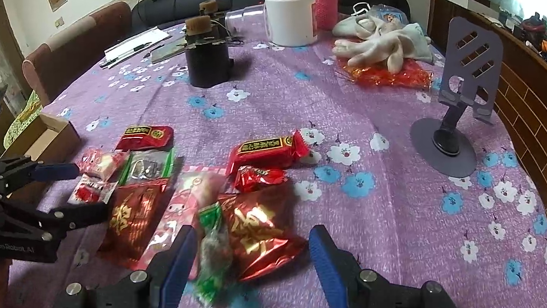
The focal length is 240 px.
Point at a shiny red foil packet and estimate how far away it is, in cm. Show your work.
Pixel: (279, 151)
Endpoints: (228, 163), (307, 146)
Size in the image = sqrt((307 - 228)^2 + (163 - 146)^2) = 81 px
Physical size ≈ 6.3 cm
Depth = focal length * physical size / size in the image = 240 * 6.3 / 81 = 18.7 cm
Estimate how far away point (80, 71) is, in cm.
114.0
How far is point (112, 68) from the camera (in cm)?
47.2
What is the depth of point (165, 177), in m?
0.19
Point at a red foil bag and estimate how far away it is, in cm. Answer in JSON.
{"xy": [258, 218], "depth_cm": 13.4}
